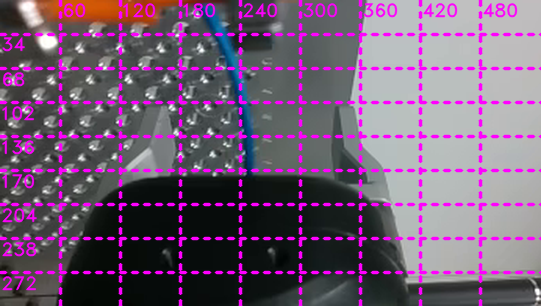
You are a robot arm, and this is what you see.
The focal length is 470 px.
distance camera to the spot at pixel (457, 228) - 139 cm.
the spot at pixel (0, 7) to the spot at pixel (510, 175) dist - 127 cm.
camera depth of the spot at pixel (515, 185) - 128 cm.
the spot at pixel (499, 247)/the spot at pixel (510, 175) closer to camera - The spot at pixel (510, 175).
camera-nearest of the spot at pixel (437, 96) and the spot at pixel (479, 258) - The spot at pixel (437, 96).
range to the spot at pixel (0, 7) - 23 cm.
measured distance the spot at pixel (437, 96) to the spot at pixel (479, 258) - 78 cm.
